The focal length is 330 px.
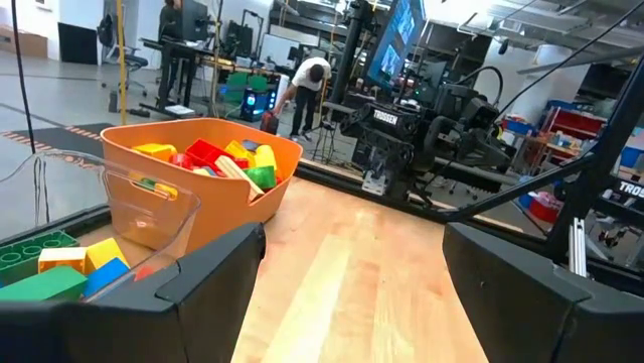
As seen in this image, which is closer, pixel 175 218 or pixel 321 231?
pixel 175 218

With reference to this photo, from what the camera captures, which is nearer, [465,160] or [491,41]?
[465,160]

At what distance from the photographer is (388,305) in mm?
402

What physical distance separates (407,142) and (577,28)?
17.249ft

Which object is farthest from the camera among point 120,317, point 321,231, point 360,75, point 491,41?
point 491,41

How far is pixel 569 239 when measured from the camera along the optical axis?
0.709 m

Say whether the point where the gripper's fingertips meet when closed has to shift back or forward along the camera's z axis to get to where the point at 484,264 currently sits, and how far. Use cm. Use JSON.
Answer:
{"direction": "back", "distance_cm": 2.4}

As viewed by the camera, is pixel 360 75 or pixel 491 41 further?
pixel 491 41

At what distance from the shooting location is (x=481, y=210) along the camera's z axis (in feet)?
2.535

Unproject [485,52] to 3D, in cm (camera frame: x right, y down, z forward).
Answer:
(227.4, -186.3, 457.1)

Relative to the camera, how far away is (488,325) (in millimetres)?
84

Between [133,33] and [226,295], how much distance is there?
215.56 inches

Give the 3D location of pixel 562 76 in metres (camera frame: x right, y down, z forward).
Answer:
(3.113, -1.419, 4.210)

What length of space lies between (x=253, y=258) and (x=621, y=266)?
3.145ft

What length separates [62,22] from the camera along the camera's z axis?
4437 mm

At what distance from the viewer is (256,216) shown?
0.452 meters

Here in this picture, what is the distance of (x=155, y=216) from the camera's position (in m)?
0.367

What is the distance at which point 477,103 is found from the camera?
0.592 m

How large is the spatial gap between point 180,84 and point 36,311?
4.348 m

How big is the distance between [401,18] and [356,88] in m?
0.380

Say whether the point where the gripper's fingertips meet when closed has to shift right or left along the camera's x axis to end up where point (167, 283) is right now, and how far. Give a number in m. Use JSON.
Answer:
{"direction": "left", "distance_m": 0.041}

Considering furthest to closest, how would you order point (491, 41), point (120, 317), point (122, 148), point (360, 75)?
1. point (491, 41)
2. point (360, 75)
3. point (122, 148)
4. point (120, 317)

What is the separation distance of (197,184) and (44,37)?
5.824 meters

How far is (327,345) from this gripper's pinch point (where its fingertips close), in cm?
23.8

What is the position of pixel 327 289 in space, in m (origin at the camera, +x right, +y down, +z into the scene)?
(0.003, 0.127, 0.394)

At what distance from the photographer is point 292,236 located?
0.505 meters

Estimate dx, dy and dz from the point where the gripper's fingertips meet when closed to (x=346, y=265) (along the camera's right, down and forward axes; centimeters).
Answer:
(2.1, 9.6, 35.5)
